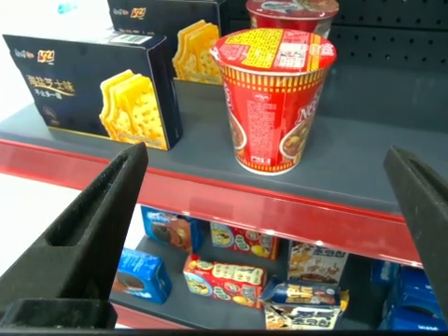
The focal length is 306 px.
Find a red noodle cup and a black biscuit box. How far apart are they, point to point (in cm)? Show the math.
Red noodle cup: pixel (272, 98), depth ≈ 20.9 cm
Black biscuit box: pixel (96, 89), depth ≈ 27.2 cm
Offset across the image ≈ 15.3 cm
Depth offset = 27.2 − 20.9 = 6.3 cm
Total distance = √(offset across the image² + depth offset²) = √(15.3² + 6.3²) = 16.5 cm
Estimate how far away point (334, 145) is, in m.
0.295
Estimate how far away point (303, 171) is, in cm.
26.7
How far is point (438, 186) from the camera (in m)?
0.100
